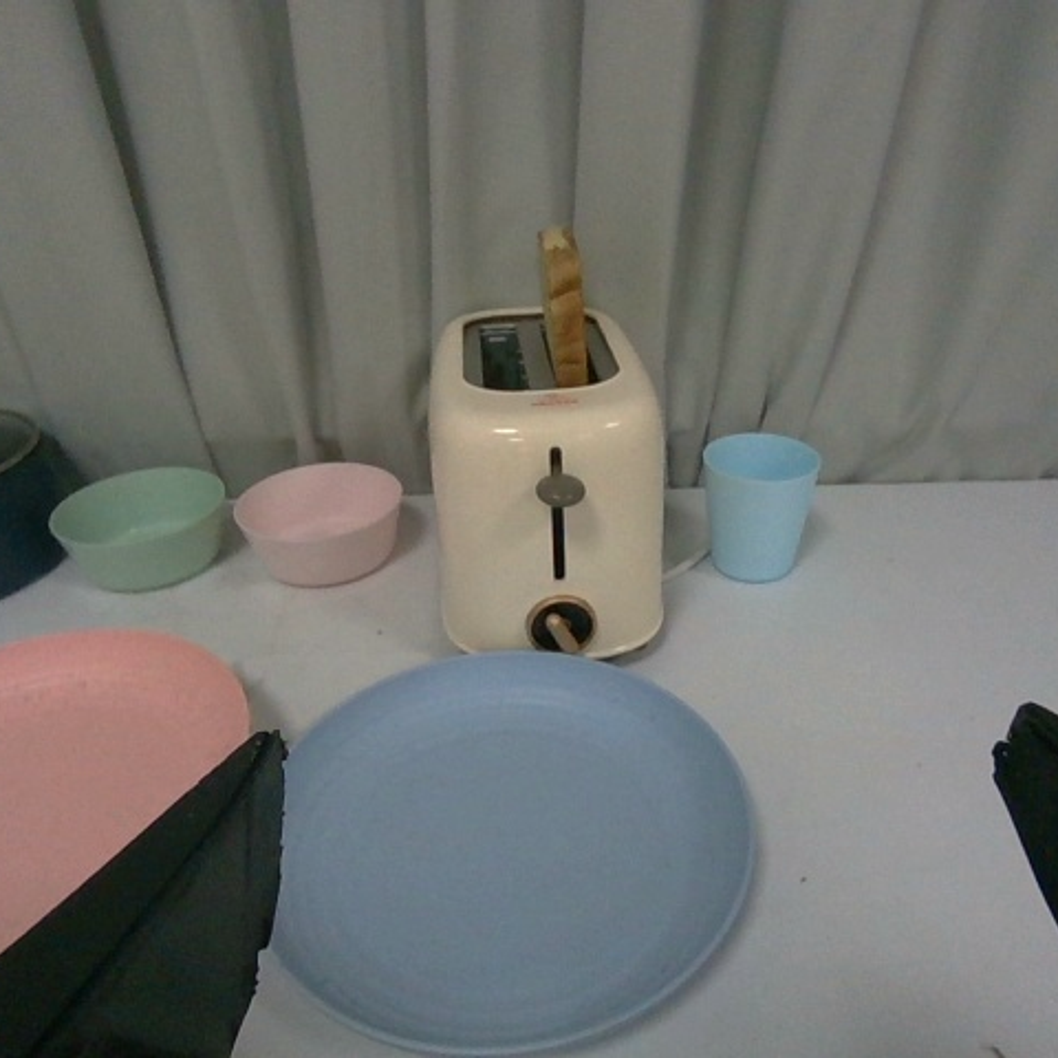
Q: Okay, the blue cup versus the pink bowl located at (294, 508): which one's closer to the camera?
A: Looking at the blue cup and the pink bowl located at (294, 508), what sits nearer the lens is the blue cup.
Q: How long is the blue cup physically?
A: The overall length of the blue cup works out to 106 mm.
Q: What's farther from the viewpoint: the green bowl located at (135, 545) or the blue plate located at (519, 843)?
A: Given the green bowl located at (135, 545) and the blue plate located at (519, 843), the farther one from the lens is the green bowl.
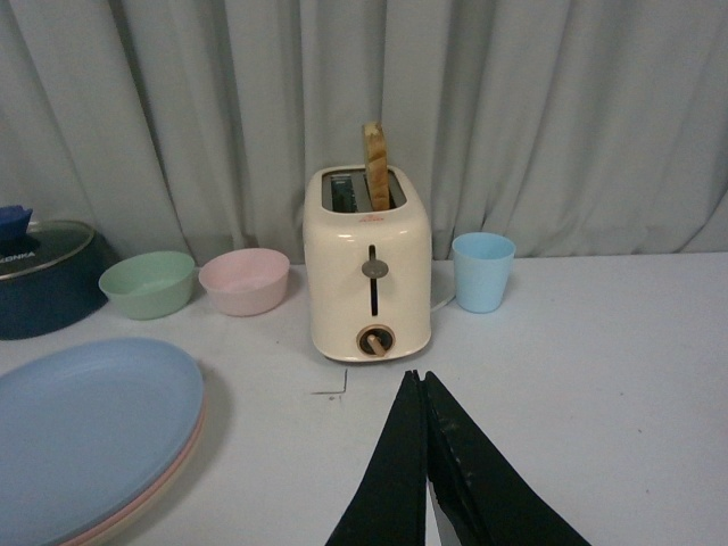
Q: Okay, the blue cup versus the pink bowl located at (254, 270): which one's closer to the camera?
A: Looking at the blue cup and the pink bowl located at (254, 270), what sits nearer the lens is the blue cup.
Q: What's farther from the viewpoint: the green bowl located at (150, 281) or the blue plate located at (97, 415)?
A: Given the green bowl located at (150, 281) and the blue plate located at (97, 415), the farther one from the lens is the green bowl.
